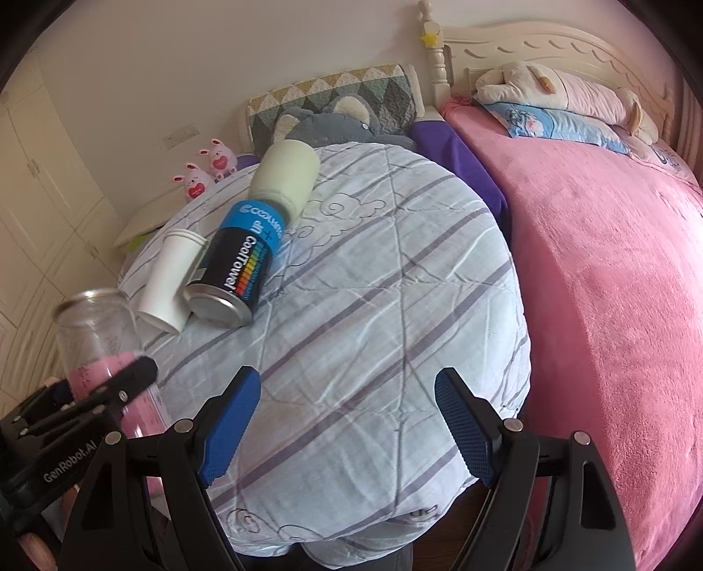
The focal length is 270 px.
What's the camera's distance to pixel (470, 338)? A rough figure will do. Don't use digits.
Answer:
seventeen centimetres
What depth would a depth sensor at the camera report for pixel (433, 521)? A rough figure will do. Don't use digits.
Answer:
fifteen centimetres
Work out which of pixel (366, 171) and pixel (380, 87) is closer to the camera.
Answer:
pixel (366, 171)
